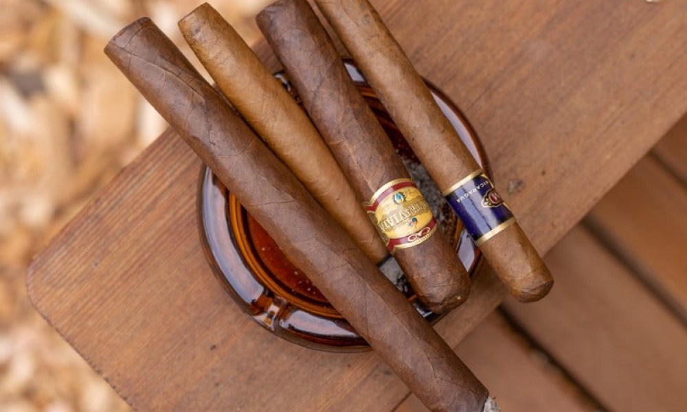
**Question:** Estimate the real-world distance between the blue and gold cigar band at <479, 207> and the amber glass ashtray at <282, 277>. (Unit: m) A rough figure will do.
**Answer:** Approximately 0.08 meters.

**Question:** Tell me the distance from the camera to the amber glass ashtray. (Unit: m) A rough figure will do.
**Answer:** Approximately 0.38 meters.

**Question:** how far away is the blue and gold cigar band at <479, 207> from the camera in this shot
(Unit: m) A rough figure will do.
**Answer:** Approximately 0.36 meters.

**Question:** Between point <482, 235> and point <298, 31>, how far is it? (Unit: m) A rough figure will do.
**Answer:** Approximately 0.09 meters.

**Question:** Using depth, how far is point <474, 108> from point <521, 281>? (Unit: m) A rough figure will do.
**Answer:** Approximately 0.08 meters.

